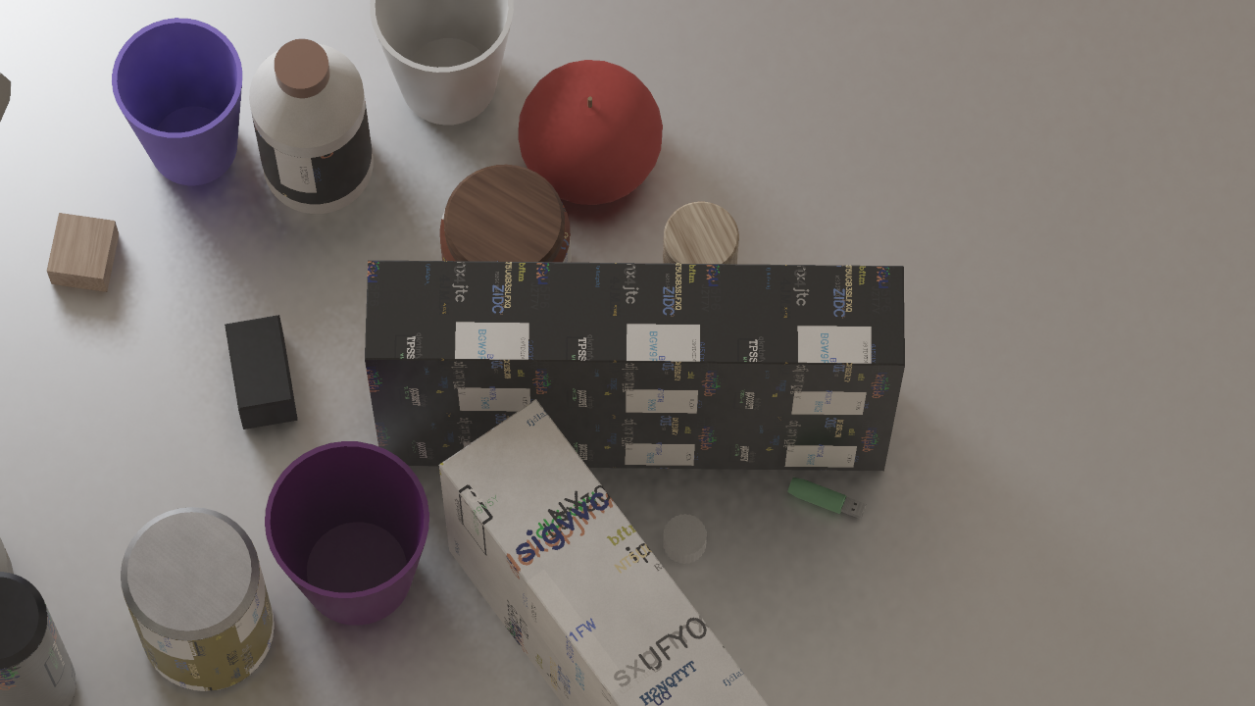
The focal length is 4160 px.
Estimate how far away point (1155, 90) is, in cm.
242.8
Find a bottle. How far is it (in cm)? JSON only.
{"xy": [312, 126], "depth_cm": 230.0}
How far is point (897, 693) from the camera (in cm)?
230.3
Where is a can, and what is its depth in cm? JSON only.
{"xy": [198, 598], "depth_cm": 220.6}
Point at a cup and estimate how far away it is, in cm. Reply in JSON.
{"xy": [444, 53], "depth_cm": 243.0}
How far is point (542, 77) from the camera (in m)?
2.371
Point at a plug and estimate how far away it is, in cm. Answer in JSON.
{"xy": [826, 497], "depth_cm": 232.9}
